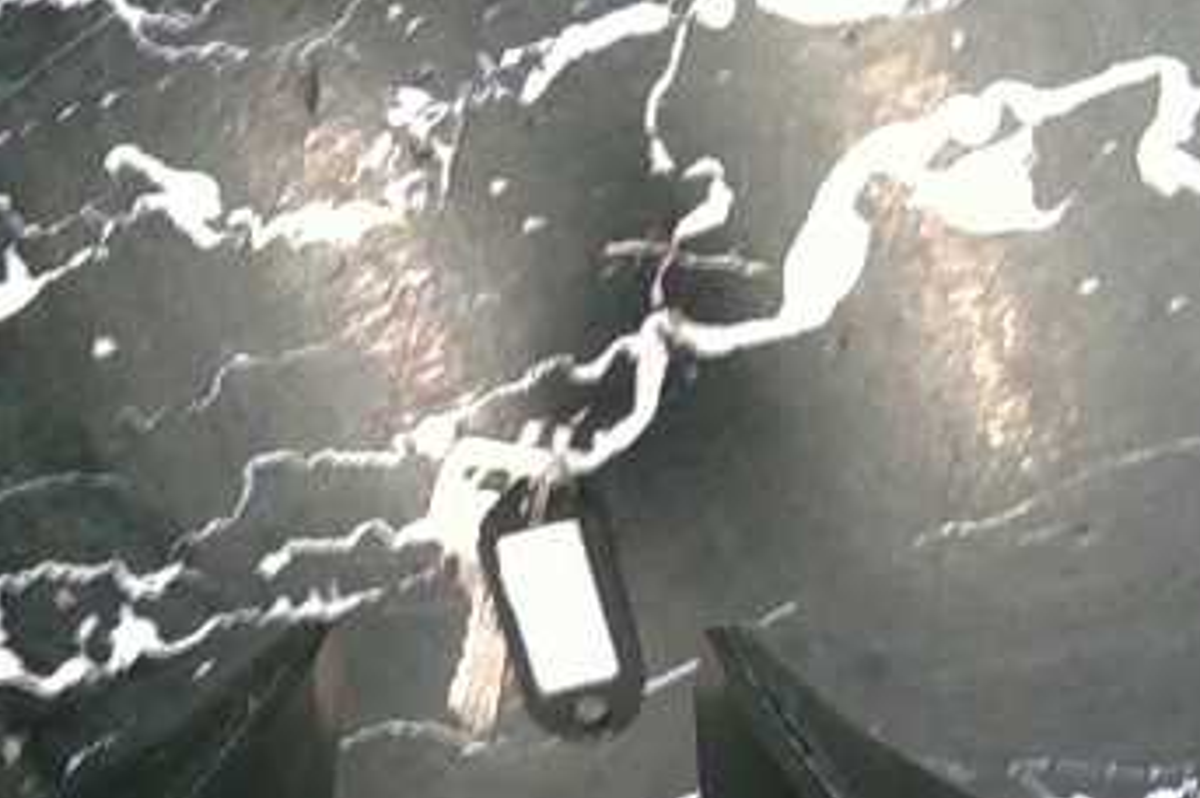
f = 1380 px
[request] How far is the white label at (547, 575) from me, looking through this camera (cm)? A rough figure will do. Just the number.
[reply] 24
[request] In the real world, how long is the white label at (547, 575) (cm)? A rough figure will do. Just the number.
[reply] 3
